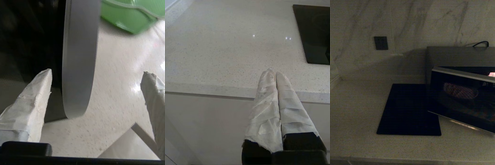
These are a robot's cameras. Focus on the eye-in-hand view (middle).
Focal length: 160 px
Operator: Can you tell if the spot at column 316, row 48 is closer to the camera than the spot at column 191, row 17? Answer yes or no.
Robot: Yes
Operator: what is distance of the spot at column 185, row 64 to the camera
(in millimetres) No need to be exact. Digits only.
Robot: 424
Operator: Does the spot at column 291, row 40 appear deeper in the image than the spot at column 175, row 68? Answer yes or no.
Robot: Yes
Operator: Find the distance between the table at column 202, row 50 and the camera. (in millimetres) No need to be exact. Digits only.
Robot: 464
